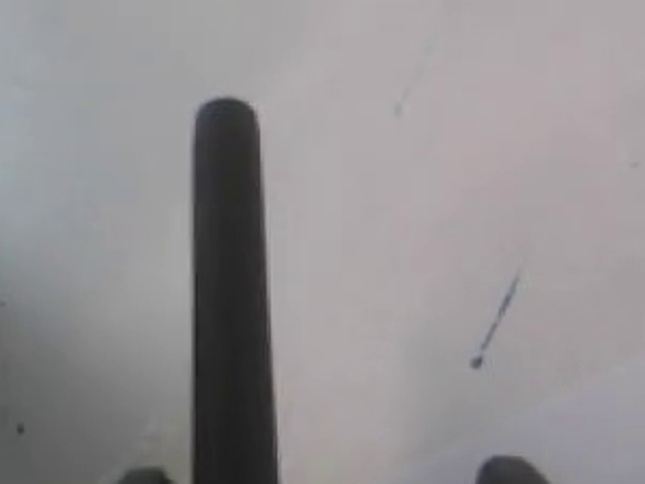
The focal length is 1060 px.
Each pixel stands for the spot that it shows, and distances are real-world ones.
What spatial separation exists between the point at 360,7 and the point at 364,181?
0.116ft

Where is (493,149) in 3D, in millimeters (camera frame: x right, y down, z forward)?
(26, -14, 163)

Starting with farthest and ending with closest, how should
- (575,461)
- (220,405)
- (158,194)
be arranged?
(158,194), (575,461), (220,405)

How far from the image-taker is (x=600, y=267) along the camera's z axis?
0.149m

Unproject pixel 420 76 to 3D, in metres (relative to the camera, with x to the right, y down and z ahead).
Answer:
(0.016, -0.027, 0.174)

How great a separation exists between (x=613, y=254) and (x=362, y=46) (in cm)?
5.8

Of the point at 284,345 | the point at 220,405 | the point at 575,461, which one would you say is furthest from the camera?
the point at 284,345

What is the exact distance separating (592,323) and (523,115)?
3.6 centimetres

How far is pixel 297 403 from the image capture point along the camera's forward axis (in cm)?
15.5

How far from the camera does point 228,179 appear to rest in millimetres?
131

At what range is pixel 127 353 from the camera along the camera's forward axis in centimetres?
16.9

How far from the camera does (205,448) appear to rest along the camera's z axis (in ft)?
0.353

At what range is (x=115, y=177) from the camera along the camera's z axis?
0.611 feet

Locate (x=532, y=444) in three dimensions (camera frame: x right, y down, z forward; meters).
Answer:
(0.028, 0.027, 0.141)

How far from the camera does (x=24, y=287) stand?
0.182m

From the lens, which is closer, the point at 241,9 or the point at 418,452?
the point at 418,452

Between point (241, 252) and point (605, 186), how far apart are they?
0.194 feet

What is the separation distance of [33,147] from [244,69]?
43 millimetres

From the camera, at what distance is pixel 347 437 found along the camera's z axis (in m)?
0.150

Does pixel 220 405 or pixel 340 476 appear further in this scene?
pixel 340 476

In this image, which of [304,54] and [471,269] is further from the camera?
[304,54]

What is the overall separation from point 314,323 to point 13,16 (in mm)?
100

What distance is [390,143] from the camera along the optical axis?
0.170 m
